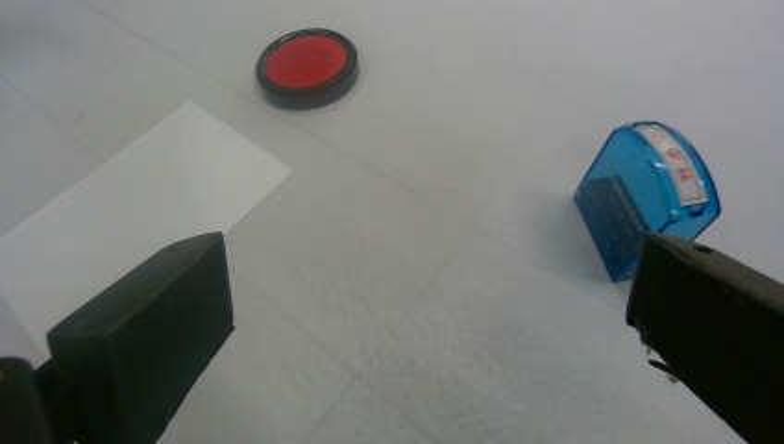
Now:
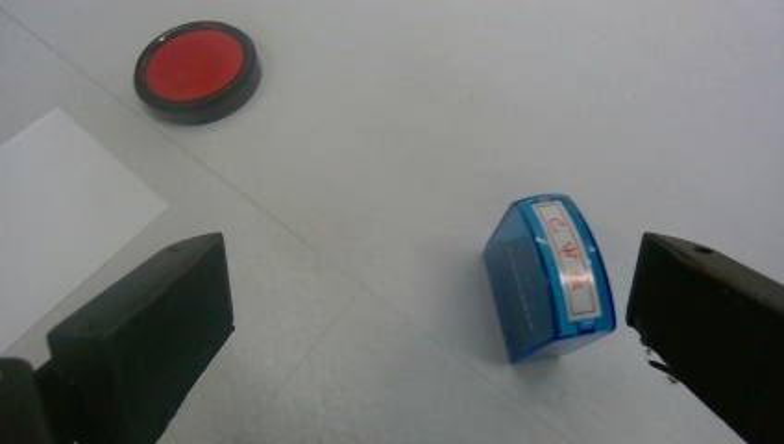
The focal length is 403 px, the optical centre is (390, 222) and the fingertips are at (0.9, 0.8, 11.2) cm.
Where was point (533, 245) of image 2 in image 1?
[638, 157]
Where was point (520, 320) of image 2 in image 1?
[622, 235]
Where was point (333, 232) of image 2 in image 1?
[439, 185]
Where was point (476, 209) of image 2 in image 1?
[562, 164]
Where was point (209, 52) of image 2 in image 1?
[318, 52]
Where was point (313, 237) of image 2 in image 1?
[422, 190]
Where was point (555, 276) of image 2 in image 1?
[664, 173]
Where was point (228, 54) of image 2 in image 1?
[334, 53]
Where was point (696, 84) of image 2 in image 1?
[743, 59]
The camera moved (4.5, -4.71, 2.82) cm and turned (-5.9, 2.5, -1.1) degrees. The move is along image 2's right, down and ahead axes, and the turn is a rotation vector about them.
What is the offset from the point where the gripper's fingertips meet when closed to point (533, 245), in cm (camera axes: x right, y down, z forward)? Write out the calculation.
In image 1: (638, 157)
Lens distortion: small
Without the rotation = (638, 157) rotated by (5.9, -2.5, 1.1) degrees = (621, 120)
Parallax in y = 120 - 245 = -125 px
Pixels from centre = 120 - 222 = -102 px
Depth = (focal length · move down - pixels from centre · move ahead) / parallax = (403 · (-4.71) - (-102) · 2.82) / (-125) = (-1898.13 - (-287.64)) / (-125) = -1610.49 / (-125) = 12.9 cm
Right of the camera = (x - centre x) · depth / focal length = (533 - 390) · 12.9 / 403 = 4.6 cm
Down from the camera = (y - centre y) · depth / focal length = (245 - 222) · 12.9 / 403 = 0.7 cm
Offset = (right, down, depth) - fingertips = (4.6, 0.7, 12.9) - (0.9, 0.8, 11.2) = (3.7, -0.1, 1.7) cm
Would closing now pinch that exact spot? no
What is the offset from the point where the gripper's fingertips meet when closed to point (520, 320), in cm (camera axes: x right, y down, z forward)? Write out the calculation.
In image 1: (622, 235)
Lens distortion: small
Without the rotation = (622, 235) rotated by (5.9, -2.5, 1.1) degrees = (600, 198)
Parallax in y = 198 - 320 = -122 px
Pixels from centre = 198 - 222 = -24 px
Depth = (focal length · move down - pixels from centre · move ahead) / parallax = (403 · (-4.71) - (-24) · 2.82) / (-122) = (-1898.13 - (-67.68)) / (-122) = -1830.45 / (-122) = 15.0 cm
Right of the camera = (x - centre x) · depth / focal length = (520 - 390) · 15.0 / 403 = 4.8 cm
Down from the camera = (y - centre y) · depth / focal length = (320 - 222) · 15.0 / 403 = 3.6 cm
Offset = (right, down, depth) - fingertips = (4.8, 3.6, 15.0) - (0.9, 0.8, 11.2) = (3.9, 2.8, 3.8) cm
Would closing now pinch that exact spot? no
